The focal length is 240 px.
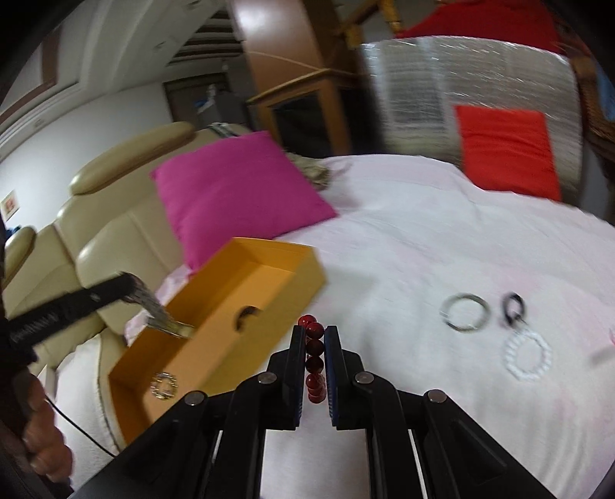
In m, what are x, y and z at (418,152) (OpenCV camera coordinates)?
(0.489, -0.542, 0.904)

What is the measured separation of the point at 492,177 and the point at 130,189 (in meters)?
1.164

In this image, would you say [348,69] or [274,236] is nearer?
[274,236]

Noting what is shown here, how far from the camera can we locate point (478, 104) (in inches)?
22.99

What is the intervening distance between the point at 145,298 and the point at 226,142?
55.0cm

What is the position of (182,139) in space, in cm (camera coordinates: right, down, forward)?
(-47.8, -48.7, 67.9)

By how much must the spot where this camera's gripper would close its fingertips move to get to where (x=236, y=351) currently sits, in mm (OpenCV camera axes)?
(-81, 51, 105)

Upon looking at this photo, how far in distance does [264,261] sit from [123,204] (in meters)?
0.525

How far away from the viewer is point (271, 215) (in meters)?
0.513

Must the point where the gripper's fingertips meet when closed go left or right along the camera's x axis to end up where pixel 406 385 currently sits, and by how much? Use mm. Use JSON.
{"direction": "right", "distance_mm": 92}

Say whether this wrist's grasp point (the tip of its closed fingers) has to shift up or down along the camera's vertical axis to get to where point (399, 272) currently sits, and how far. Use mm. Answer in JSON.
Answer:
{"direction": "up", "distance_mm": 33}

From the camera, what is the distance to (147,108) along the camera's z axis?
264.7 centimetres

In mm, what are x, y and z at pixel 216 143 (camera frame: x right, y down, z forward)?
(-262, -349, 544)

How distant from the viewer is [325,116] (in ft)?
2.680

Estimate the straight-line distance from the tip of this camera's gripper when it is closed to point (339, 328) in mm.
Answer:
159

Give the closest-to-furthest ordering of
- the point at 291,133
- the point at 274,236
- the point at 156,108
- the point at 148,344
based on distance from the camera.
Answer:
the point at 148,344 → the point at 274,236 → the point at 291,133 → the point at 156,108

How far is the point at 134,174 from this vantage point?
1.838 feet

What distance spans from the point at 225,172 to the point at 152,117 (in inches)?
167.86

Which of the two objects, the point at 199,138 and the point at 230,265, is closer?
the point at 230,265

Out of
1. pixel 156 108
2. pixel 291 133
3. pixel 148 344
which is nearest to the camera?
pixel 148 344

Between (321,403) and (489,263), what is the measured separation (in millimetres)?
311

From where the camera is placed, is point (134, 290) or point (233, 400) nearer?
point (233, 400)

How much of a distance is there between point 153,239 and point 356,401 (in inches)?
24.42

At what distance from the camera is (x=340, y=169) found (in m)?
0.664

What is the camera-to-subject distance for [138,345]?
0.303 metres

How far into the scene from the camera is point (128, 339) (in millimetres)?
427

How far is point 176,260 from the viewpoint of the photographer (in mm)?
530
